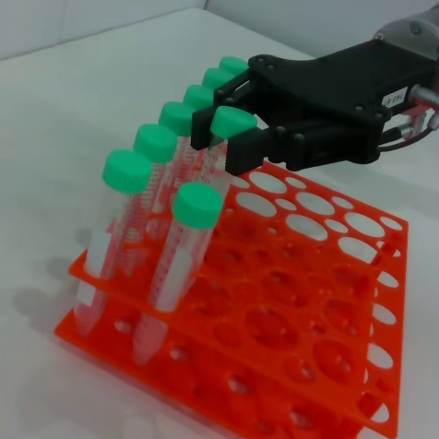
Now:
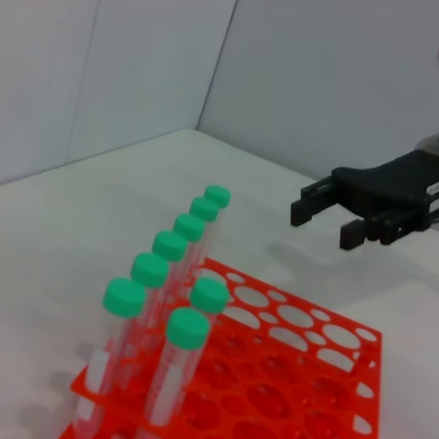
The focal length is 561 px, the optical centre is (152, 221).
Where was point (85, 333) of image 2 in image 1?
[85, 219]
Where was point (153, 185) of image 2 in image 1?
[157, 67]
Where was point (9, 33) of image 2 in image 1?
out of view
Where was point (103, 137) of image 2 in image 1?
[102, 12]
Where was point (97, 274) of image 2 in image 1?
[97, 159]
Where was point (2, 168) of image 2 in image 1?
out of view
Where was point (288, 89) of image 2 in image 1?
out of view
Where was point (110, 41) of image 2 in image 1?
out of view
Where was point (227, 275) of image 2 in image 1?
hidden
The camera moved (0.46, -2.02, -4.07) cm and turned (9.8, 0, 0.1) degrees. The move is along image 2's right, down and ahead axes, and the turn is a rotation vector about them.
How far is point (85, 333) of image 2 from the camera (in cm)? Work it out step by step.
Same point in image 1: (85, 219)
Lens distortion: small
Without the rotation = (85, 219) rotated by (-9.8, 0, -0.1) degrees = (84, 316)
Parallax in y = 316 - 333 = -17 px
Pixels from centre = 316 - 221 = 95 px
Depth = (focal length * move down - pixels from centre * move ahead) / parallax = (561 * (-2.02) - 95 * (-4.07)) / (-17) = (-1133.22 - (-386.65)) / (-17) = -746.57 / (-17) = 43.9 cm
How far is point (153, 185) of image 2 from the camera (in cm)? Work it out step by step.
Same point in image 1: (157, 67)
Lens distortion: small
Without the rotation = (157, 67) rotated by (-9.8, 0, -0.1) degrees = (157, 166)
Parallax in y = 166 - 185 = -19 px
Pixels from centre = 166 - 221 = -55 px
Depth = (focal length * move down - pixels from centre * move ahead) / parallax = (561 * (-2.02) - (-55) * (-4.07)) / (-19) = (-1133.22 - 223.85) / (-19) = -1357.07 / (-19) = 71.4 cm
